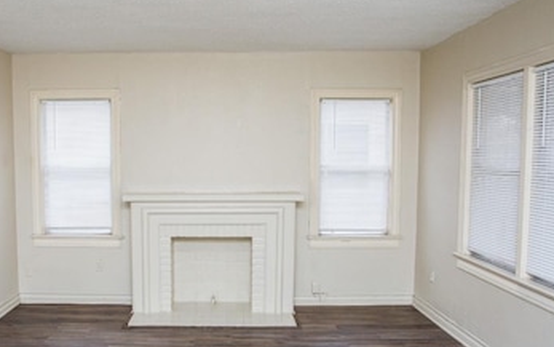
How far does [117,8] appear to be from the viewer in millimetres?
3060

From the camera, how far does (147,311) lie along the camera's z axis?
423 cm

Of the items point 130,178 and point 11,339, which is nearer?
point 11,339

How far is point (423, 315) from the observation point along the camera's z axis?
4.53 meters

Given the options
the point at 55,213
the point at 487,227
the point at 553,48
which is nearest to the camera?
the point at 553,48

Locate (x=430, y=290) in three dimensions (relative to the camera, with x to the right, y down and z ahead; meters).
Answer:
(1.41, 1.11, 4.52)

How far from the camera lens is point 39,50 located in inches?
163

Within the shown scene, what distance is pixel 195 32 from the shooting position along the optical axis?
3745 mm

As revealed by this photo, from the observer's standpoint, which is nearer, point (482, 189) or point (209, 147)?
point (482, 189)

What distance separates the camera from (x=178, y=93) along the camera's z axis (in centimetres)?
447

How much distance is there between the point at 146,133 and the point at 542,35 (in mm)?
3229

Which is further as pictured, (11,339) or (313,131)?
(313,131)

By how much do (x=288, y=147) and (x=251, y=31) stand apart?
1.30m

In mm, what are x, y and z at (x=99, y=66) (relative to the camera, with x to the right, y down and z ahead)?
(-1767, -1058, 4369)

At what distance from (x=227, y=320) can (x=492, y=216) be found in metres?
2.34

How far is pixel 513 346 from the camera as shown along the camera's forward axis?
3293mm

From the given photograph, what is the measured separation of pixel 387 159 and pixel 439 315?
60.9 inches

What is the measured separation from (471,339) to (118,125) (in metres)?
3.60

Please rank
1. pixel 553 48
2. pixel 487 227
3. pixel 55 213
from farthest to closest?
1. pixel 55 213
2. pixel 487 227
3. pixel 553 48

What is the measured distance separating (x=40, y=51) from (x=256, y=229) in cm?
272

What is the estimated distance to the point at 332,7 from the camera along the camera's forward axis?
325 centimetres

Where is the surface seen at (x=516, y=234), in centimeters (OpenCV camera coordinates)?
(159, 42, 337)

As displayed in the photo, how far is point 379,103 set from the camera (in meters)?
4.80
